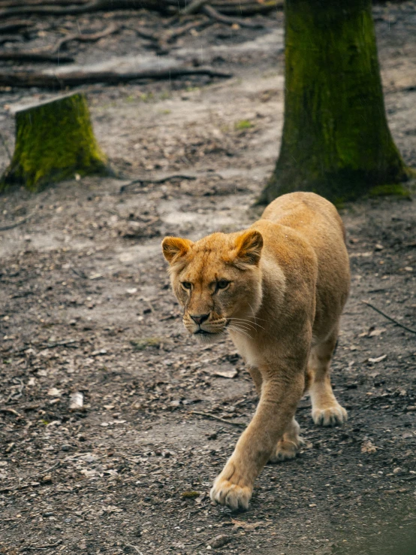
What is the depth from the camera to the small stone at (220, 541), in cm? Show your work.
Opposite edges: (207, 548), (227, 535)
True span parallel to the image plane ≈ 12.6 cm
Span in pixels = √((227 − 207)² + (548 − 535)²) = 24 px
Focal length ≈ 1410 px
Depth = focal length × true span / span in pixels = 1410 × 12.6 / 24 = 740.2 cm
